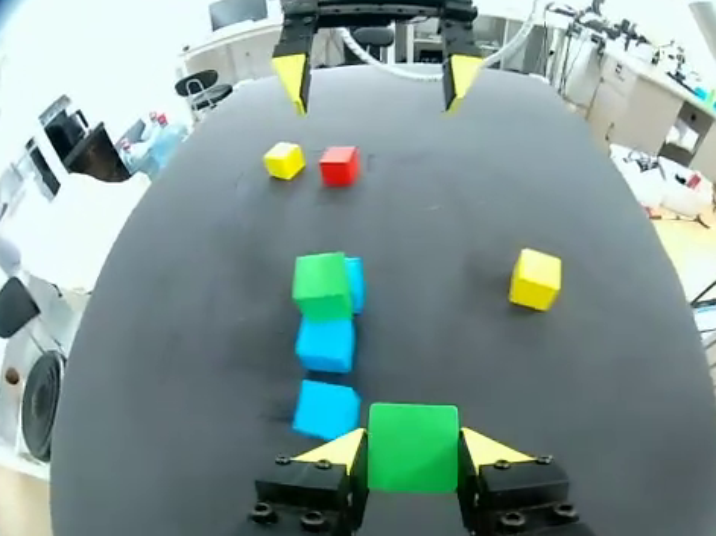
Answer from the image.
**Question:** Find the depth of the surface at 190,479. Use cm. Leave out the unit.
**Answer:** 17.3

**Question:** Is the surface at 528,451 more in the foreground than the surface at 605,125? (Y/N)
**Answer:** Y

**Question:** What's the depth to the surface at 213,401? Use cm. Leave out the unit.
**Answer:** 20.8

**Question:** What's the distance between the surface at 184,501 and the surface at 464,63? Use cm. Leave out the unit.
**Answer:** 35.1

